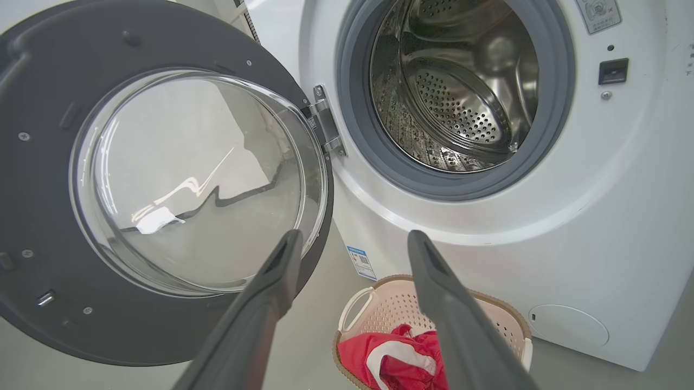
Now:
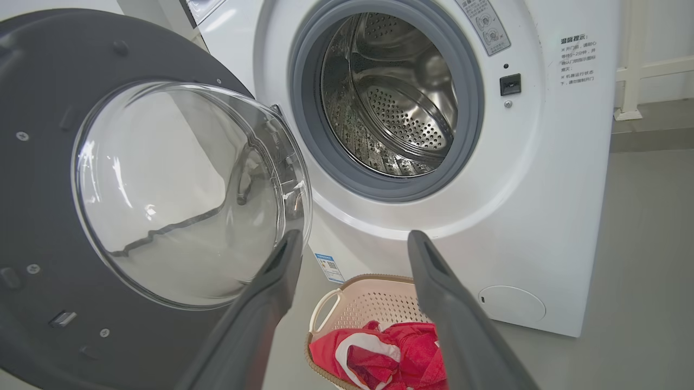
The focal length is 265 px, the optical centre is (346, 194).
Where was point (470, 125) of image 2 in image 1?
[552, 118]
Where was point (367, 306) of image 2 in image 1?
[399, 308]
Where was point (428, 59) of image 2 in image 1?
[491, 40]
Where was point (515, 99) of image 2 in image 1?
[616, 90]
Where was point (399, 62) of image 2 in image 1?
[456, 43]
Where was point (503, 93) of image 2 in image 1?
[602, 81]
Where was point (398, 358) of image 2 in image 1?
[433, 371]
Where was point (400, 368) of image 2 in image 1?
[434, 381]
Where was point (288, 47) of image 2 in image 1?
[339, 20]
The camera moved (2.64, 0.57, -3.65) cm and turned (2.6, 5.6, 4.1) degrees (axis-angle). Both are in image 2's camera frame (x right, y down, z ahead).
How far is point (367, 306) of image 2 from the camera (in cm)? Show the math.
Same point in image 1: (399, 308)
Lens distortion: small
With the camera's turn undone = (399, 308) rotated by (-2.6, -5.6, -4.1) degrees = (382, 317)
Parallax in x = 382 - 367 = 15 px
Pixels from centre = 382 - 346 = 36 px
Depth = (focal length * move right - pixels from centre * move ahead) / parallax = (265 * 2.64 - 36 * (-3.65)) / 15 = (699.6 - (-131.4)) / 15 = 831 / 15 = 55.4 cm
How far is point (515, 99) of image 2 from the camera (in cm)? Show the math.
Same point in image 1: (616, 90)
Lens distortion: too large to triangulate
Depth by eye: about 29.2 cm
